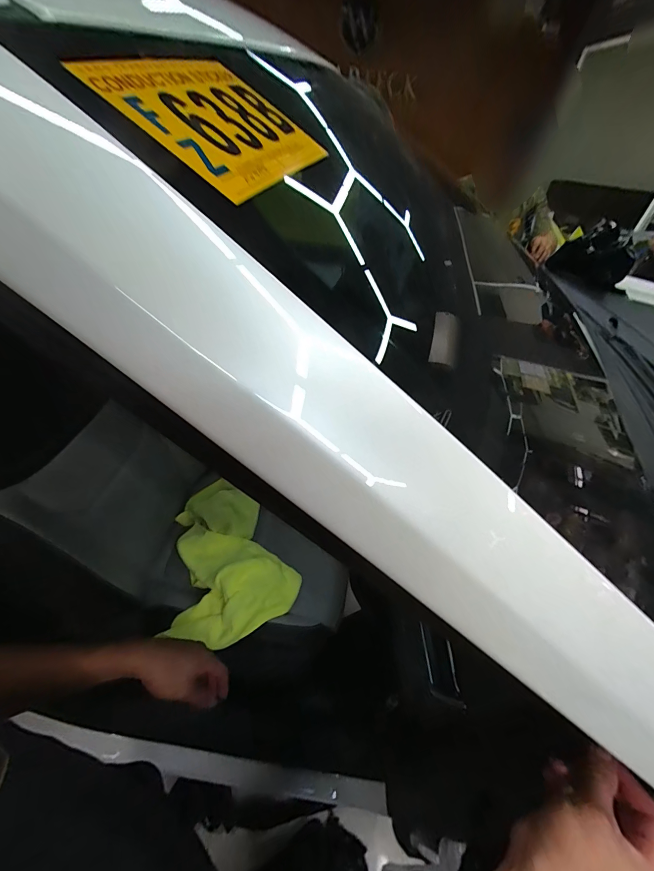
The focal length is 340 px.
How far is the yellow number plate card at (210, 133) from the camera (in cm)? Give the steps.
Edge pixels: (61, 62), (241, 204)
Actual size ≈ 13.6 cm
Apparent size = √((241 - 61)² + (204 - 62)²) = 229 px
Depth = focal length · actual size / apparent size = 340 · 13.6 / 229 = 20.2 cm
